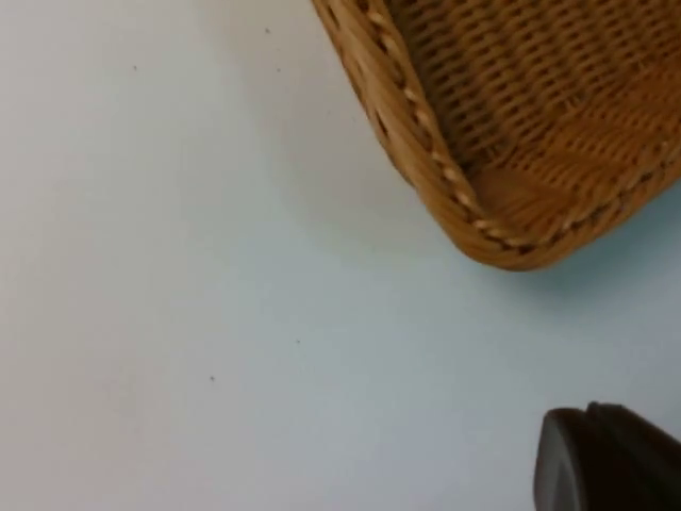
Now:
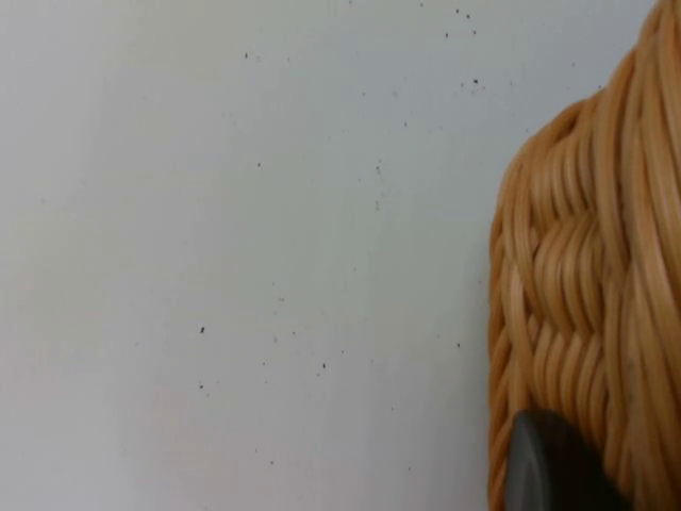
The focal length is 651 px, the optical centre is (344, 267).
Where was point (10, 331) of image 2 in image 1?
[167, 53]
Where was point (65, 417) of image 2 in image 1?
[214, 103]
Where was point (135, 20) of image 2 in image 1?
out of view
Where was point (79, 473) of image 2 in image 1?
[233, 137]
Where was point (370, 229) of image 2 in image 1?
out of view
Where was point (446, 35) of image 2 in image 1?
out of view
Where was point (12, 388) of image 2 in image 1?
[179, 88]
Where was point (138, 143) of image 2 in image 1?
out of view
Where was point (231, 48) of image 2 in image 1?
out of view
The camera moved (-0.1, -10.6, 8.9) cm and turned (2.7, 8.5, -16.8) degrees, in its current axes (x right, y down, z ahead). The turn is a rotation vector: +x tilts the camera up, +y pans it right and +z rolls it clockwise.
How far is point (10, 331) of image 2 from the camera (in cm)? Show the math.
In image 1: (167, 53)
Lens distortion: small
Without the rotation = (167, 53) rotated by (-2.7, -8.5, 16.8) degrees = (132, 20)
Shift in y = 20 - 331 = -311 px
Pixels from centre = 20 - 267 = -247 px
Depth = (focal length * move down - pixels from centre * move ahead) / shift = (651 * (-10.6) - (-247) * 8.9) / (-311) = (-6900.6 - (-2198.3)) / (-311) = -4702.3 / (-311) = 15.1 cm
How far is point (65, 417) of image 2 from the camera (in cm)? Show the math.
In image 1: (214, 103)
Lens distortion: small
Without the rotation = (214, 103) rotated by (-2.7, -8.5, 16.8) degrees = (164, 84)
Shift in y = 84 - 417 = -333 px
Pixels from centre = 84 - 267 = -183 px
Depth = (focal length * move down - pixels from centre * move ahead) / shift = (651 * (-10.6) - (-183) * 8.9) / (-333) = (-6900.6 - (-1628.7)) / (-333) = -5271.9 / (-333) = 15.8 cm
